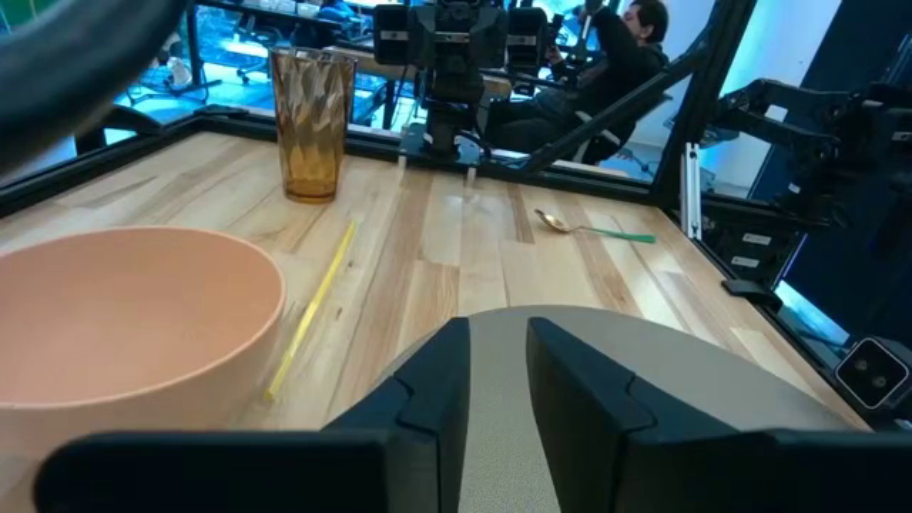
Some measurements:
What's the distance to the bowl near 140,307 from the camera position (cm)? 28.8cm.
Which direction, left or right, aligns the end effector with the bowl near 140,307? Left.
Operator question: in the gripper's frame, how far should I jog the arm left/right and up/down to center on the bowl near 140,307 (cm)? 21.2cm left, then 7.0cm down.
